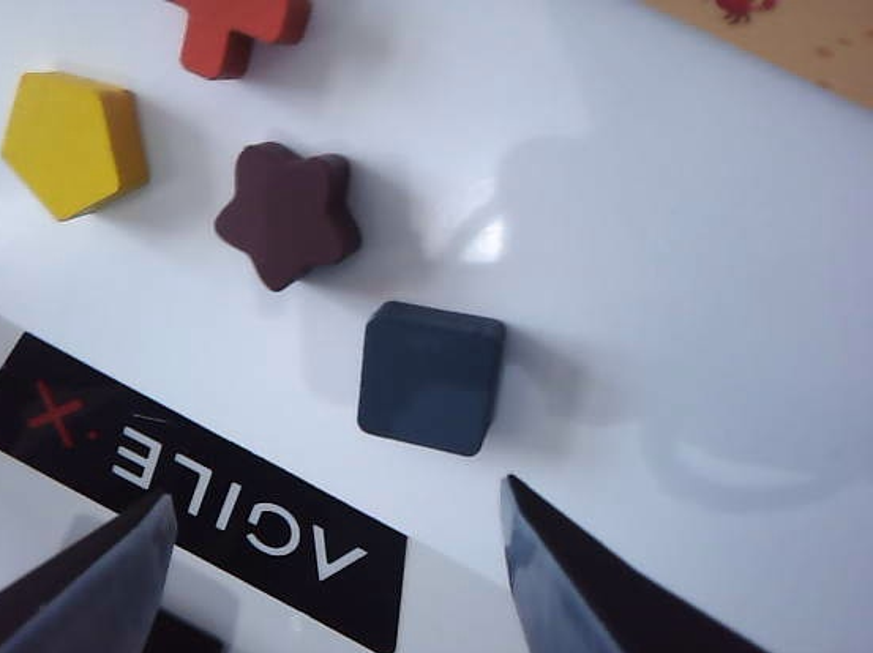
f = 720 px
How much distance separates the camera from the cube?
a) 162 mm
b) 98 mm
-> a
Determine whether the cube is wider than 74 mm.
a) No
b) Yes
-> a
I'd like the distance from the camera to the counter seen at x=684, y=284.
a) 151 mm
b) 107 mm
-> a
